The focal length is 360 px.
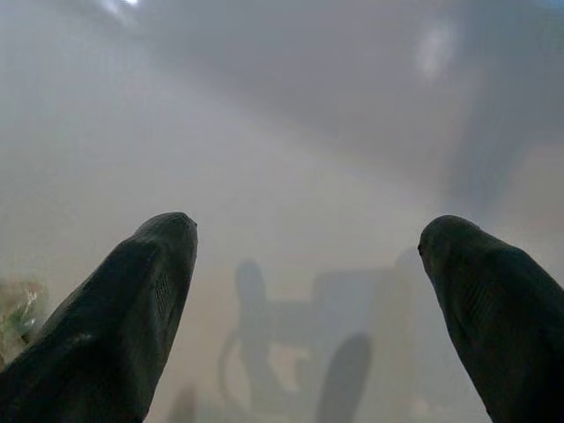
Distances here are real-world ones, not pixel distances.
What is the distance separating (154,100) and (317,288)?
0.457 ft

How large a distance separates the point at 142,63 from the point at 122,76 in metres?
0.02

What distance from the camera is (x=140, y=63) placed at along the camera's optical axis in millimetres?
204

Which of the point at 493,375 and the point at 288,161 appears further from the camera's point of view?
the point at 288,161

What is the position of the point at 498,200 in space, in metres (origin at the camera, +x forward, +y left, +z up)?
(0.147, -0.089, 0.002)

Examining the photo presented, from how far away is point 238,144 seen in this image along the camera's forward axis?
19.1 centimetres

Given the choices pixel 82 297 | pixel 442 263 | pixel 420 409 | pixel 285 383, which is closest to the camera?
pixel 82 297

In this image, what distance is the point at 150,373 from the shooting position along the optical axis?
70mm

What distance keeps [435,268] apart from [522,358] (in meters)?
0.03

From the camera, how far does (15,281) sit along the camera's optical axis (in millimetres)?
287

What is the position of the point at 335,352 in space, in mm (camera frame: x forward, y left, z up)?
(195, -29, -79)

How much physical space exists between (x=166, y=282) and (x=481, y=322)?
0.07 metres

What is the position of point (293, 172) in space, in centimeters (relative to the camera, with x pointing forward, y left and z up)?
(18.2, -0.6, 1.7)

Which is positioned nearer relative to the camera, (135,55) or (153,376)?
(153,376)

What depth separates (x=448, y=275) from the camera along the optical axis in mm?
87

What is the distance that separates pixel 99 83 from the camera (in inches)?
8.55

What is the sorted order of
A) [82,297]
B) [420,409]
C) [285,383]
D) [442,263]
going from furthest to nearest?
[285,383] → [420,409] → [442,263] → [82,297]

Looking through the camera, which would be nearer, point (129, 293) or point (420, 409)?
point (129, 293)

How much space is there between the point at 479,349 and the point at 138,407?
69mm

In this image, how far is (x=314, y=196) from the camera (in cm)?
18.0

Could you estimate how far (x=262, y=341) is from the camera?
21.3cm

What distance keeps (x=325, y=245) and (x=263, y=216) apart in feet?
0.12

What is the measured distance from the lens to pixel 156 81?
20.2 cm
